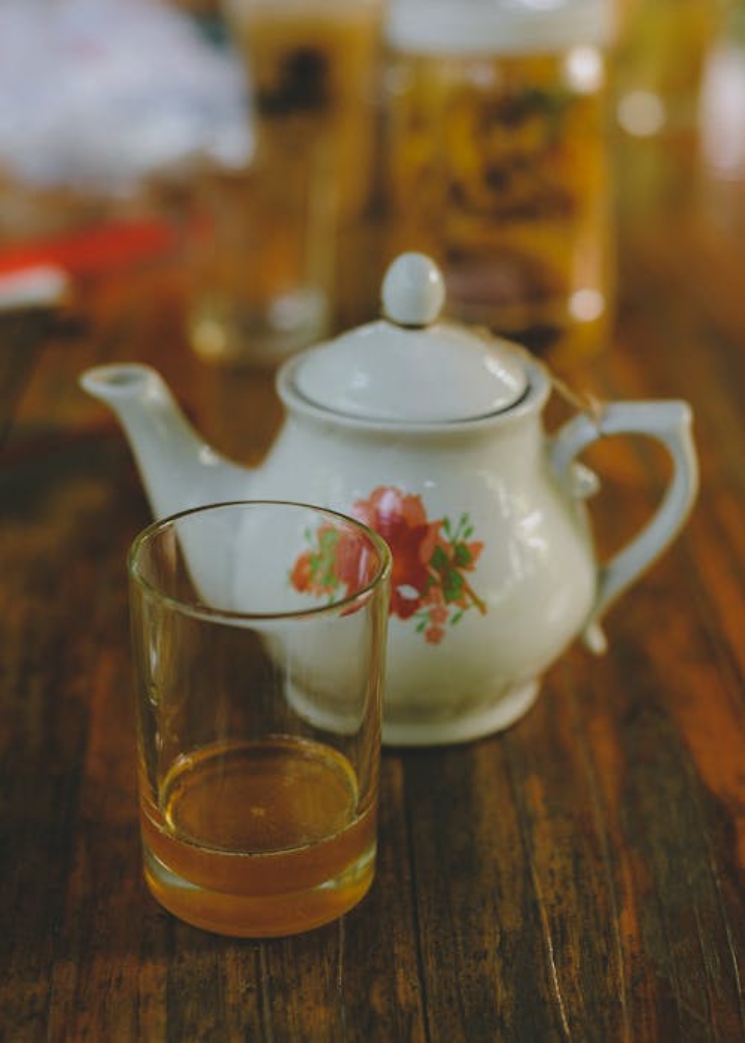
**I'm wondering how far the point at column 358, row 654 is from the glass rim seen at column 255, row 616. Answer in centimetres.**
Approx. 3.6 centimetres.

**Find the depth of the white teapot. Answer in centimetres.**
Approx. 52.4 centimetres.

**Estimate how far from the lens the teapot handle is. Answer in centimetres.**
Approx. 56.4 centimetres.

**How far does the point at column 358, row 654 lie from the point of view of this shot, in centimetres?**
Approx. 47.7 centimetres.

